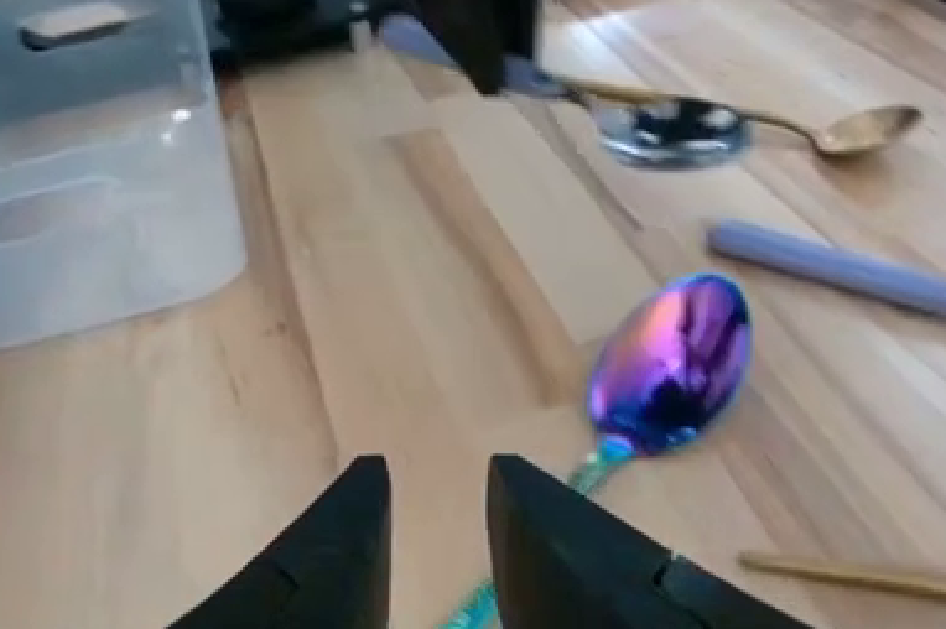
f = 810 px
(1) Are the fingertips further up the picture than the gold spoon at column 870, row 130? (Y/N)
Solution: N.
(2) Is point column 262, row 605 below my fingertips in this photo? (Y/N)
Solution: Y.
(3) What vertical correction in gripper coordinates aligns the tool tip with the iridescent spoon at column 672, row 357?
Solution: 3.5 centimetres down.
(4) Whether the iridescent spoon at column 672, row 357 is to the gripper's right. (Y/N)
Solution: Y
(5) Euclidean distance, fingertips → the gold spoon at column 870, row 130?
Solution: Approximately 34.1 centimetres.
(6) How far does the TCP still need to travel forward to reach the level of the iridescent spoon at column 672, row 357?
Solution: 13.6 centimetres forward.
